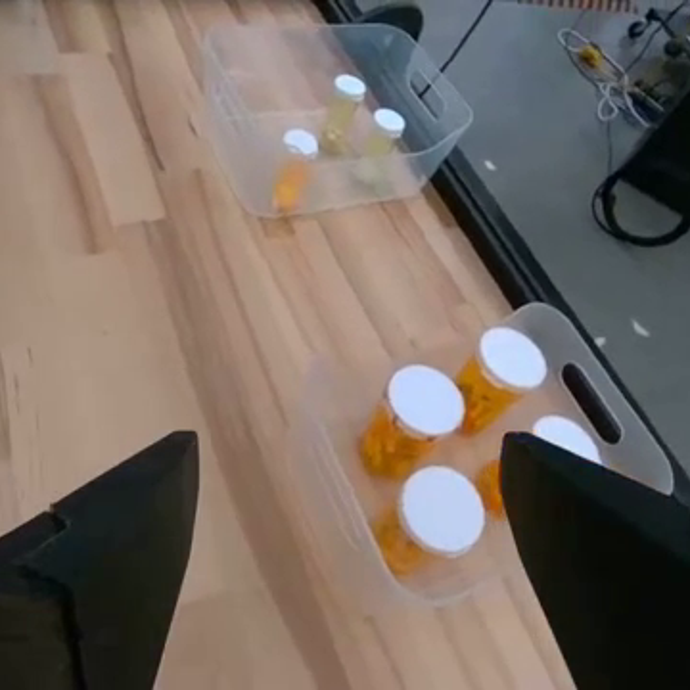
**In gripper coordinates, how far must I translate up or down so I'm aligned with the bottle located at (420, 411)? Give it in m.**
Down: 0.096 metres.

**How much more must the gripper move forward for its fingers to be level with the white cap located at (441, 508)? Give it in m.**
0.175 metres.

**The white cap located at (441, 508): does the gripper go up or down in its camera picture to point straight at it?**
Down.

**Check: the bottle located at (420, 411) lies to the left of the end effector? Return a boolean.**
False

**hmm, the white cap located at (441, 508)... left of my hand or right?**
Right.

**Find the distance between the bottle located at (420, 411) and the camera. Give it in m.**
0.343 metres.

